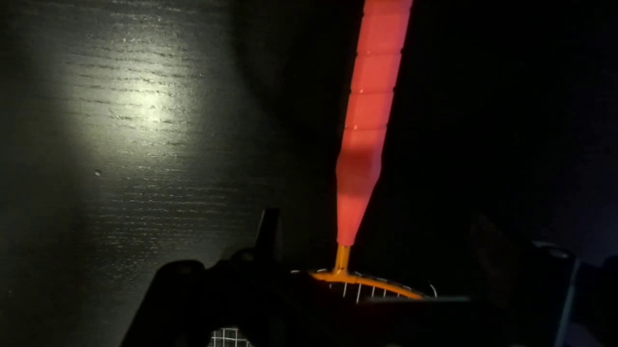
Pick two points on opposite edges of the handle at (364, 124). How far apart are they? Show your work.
Real size ≈ 2.3 cm
Edge pixels: (345, 121), (385, 129)
Apparent size = √((385 − 345)² + (129 − 121)²) = 41 px
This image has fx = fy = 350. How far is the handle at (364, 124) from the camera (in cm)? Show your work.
Depth = focal length × real size ÷ apparent size = 350 × 2.3 ÷ 41 = 19.6 cm
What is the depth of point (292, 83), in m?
0.209
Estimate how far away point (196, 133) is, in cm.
21.8
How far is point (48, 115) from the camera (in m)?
0.213
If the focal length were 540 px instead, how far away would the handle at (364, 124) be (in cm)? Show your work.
Depth = focal length × real size ÷ apparent size = 540 × 2.3 ÷ 41 = 30.3 cm
